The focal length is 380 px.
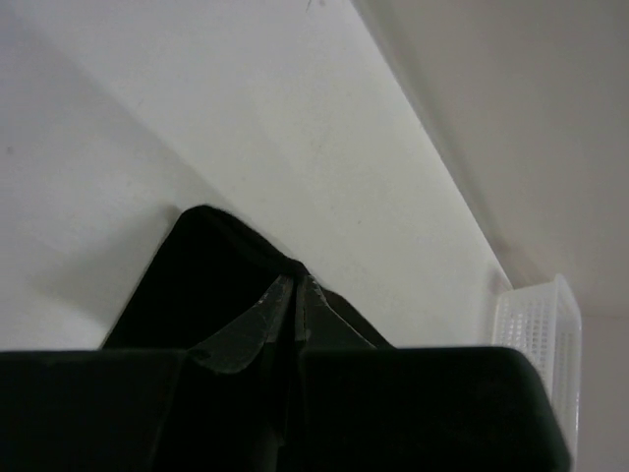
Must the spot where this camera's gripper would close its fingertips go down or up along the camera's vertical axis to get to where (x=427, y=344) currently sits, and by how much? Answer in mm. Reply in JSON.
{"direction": "down", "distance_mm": 121}

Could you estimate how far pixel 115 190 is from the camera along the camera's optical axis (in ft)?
0.74

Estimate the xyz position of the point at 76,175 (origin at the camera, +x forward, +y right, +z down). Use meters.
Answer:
(0.212, -0.129, -0.037)

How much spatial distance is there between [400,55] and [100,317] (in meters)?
0.44

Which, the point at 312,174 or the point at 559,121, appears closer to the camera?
the point at 312,174

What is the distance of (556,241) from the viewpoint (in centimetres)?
66.4

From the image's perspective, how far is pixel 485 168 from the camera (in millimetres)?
585

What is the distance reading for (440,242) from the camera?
21.71 inches

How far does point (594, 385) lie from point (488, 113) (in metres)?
0.63

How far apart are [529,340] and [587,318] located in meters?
0.30

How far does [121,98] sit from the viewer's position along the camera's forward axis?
0.23 m

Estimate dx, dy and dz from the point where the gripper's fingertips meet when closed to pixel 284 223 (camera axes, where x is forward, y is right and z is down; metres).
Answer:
(0.177, -0.014, -0.032)

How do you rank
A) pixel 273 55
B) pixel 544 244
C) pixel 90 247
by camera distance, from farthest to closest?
pixel 544 244
pixel 273 55
pixel 90 247

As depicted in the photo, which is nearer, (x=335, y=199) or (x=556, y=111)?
(x=335, y=199)

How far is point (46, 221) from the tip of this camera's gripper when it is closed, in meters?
0.14

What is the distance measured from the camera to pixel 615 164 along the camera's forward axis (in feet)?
1.62

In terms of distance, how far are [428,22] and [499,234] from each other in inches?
16.57

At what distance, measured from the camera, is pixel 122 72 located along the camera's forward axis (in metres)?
0.23

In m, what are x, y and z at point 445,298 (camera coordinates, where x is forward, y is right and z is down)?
(0.557, 0.202, 0.083)

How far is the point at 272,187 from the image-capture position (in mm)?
318

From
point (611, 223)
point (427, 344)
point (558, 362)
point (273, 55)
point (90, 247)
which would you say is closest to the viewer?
point (90, 247)

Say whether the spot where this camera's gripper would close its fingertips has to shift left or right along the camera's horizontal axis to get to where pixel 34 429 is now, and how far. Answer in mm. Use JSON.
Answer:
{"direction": "left", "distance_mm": 16}

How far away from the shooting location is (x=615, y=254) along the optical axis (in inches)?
25.03

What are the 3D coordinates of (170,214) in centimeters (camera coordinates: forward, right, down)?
(25.1, -9.0, -1.8)

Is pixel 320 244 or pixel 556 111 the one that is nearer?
pixel 320 244

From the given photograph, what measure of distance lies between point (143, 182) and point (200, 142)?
0.05 meters

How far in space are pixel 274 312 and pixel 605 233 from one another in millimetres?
700
